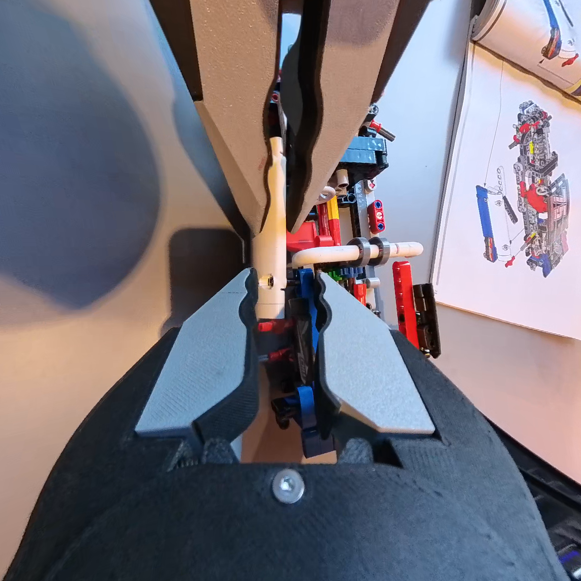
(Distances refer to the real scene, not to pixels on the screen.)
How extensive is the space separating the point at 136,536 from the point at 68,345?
0.15 m

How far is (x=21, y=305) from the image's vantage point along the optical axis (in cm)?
14.8

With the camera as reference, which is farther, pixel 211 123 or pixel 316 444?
pixel 316 444

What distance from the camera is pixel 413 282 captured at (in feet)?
0.75

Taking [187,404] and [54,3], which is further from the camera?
[54,3]

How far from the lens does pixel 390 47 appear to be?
0.10 metres

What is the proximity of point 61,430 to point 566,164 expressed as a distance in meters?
0.49

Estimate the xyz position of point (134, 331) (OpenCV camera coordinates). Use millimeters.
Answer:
(-97, 26, 164)

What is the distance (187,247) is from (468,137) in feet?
0.87

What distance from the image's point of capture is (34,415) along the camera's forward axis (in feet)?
0.48

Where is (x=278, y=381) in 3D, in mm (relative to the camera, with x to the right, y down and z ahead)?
(-9, 65, 187)

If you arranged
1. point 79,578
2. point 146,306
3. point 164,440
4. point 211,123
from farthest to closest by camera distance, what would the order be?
point 146,306, point 211,123, point 164,440, point 79,578

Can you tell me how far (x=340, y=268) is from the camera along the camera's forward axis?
0.16m

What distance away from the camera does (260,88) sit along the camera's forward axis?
0.09 m

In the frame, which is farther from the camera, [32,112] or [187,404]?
[32,112]

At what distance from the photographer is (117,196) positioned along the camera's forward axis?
0.548 feet

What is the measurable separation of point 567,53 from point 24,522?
54.0 cm

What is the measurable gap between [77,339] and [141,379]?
11.6 centimetres

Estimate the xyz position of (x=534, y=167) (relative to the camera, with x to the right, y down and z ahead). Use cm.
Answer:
(24.1, -12.0, 27.7)

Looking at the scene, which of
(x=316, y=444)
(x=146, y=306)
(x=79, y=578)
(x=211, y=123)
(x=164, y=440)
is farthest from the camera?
(x=146, y=306)

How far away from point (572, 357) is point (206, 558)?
38.9 centimetres

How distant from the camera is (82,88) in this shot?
0.17 meters

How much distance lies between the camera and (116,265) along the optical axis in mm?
164
